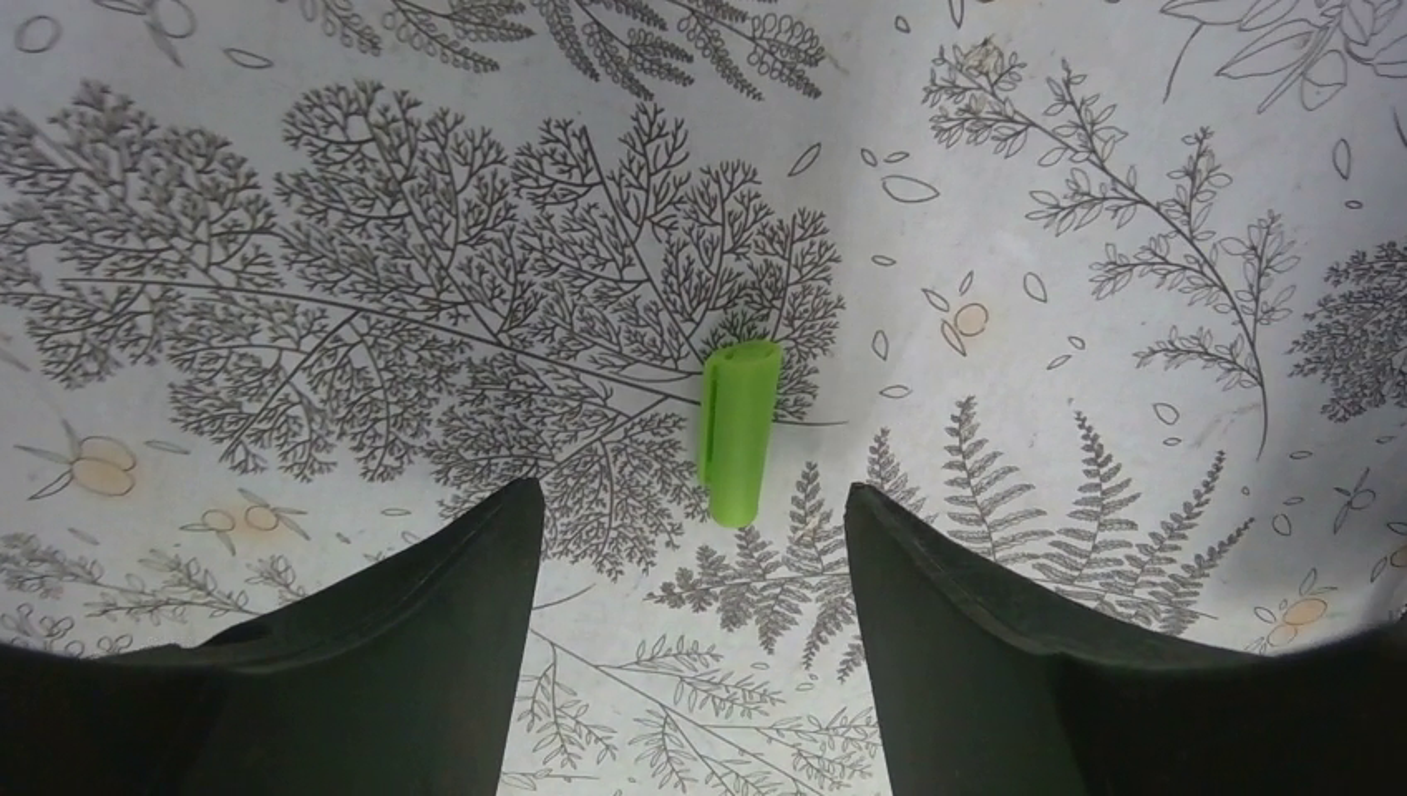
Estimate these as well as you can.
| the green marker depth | 13.6cm |
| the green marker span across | 1.4cm |
